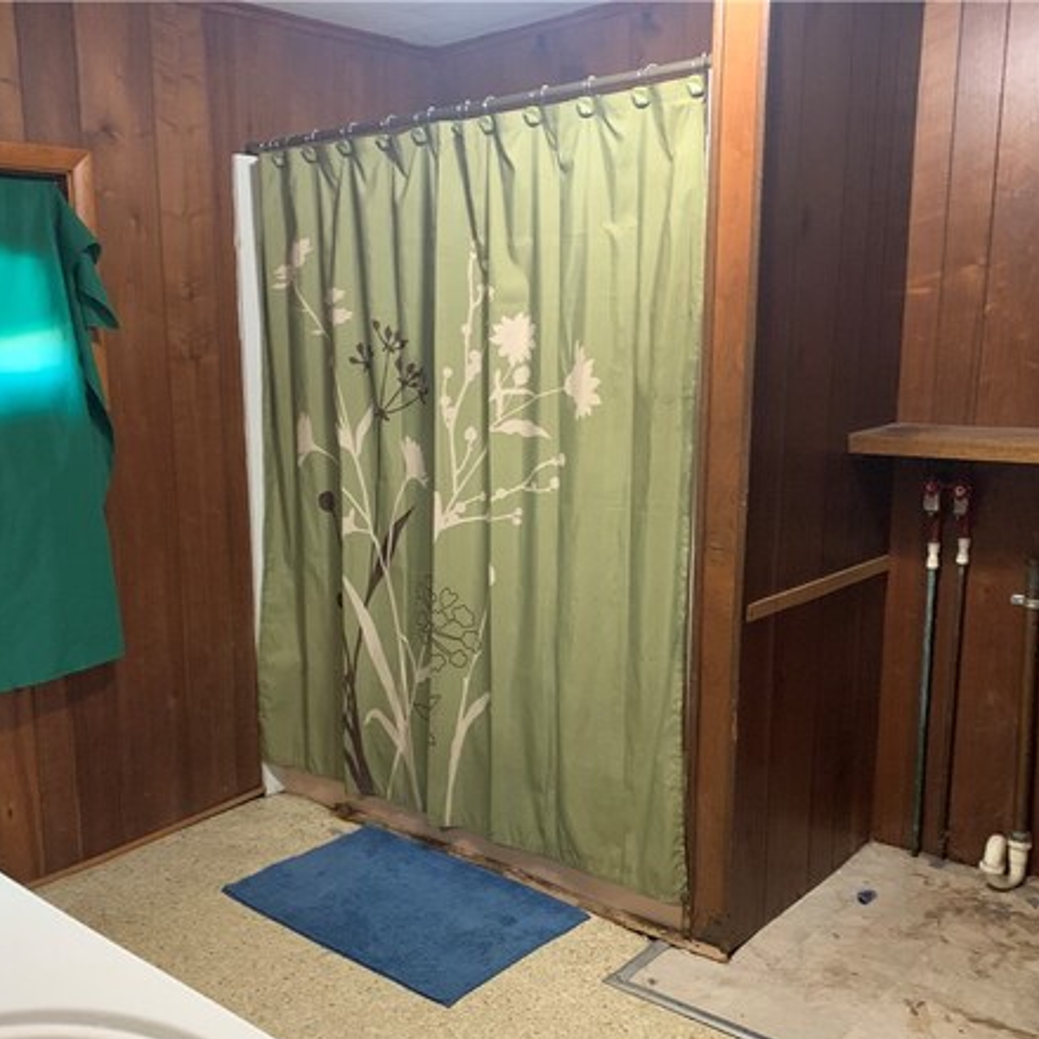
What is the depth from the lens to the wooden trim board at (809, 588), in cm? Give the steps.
Opposite edges: (744, 615), (890, 563)
True span across the line of sight ≈ 37.3 cm
Span in the image = √((890 - 744)² + (615 - 563)²) = 155 px
Focal length ≈ 1160 px
Distance = focal length × true span / span in the image = 1160 × 37.3 / 155 = 279.1 cm
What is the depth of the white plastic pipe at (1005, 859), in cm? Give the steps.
Opposite edges: (1003, 834), (1003, 891)
True span across the line of sight ≈ 14.7 cm
Span in the image = 891 - 834 = 57 px
Distance = focal length × true span / span in the image = 1160 × 14.7 / 57 = 299.2 cm
